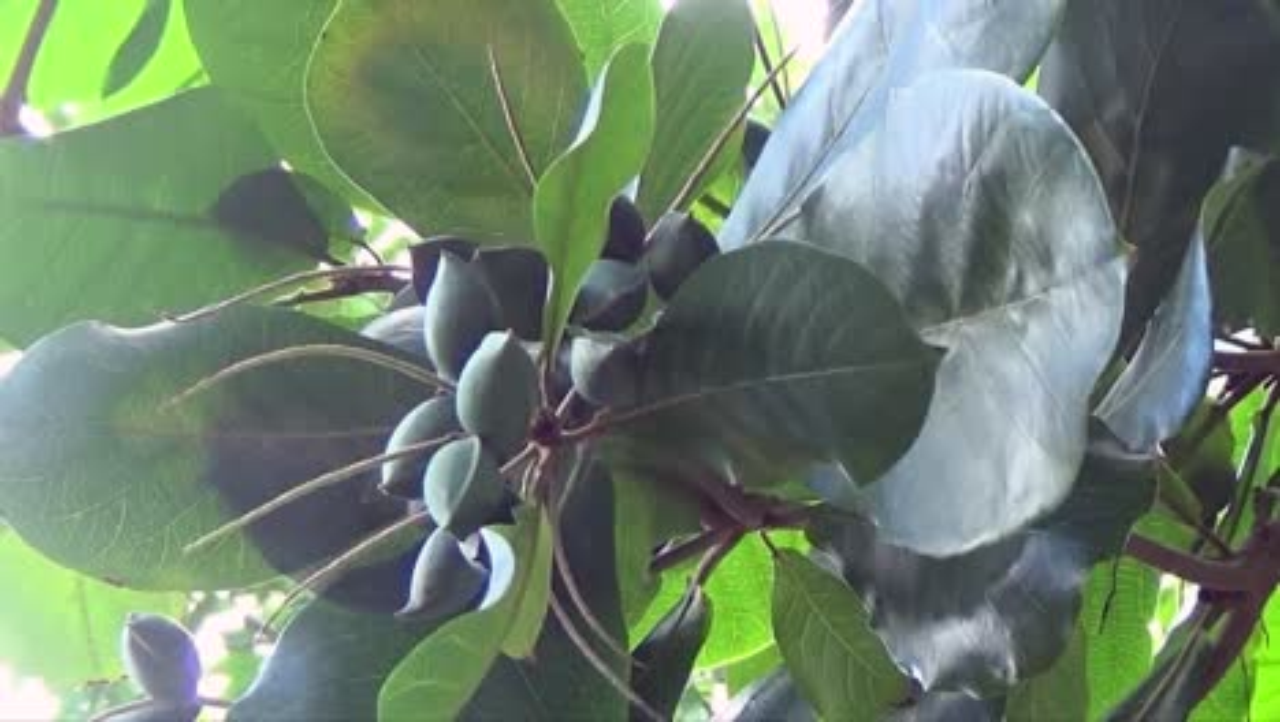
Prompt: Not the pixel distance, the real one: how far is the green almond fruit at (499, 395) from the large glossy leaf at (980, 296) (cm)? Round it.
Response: Roughly 19 cm.

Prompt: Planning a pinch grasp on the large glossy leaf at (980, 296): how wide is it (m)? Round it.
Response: Roughly 0.11 m.

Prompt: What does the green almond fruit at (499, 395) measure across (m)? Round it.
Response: Roughly 0.03 m.

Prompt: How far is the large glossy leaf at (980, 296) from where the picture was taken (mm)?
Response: Roughly 1026 mm.

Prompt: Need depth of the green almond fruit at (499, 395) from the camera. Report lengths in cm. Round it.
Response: Roughly 101 cm.

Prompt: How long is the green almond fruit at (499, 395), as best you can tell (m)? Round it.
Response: Roughly 0.05 m.

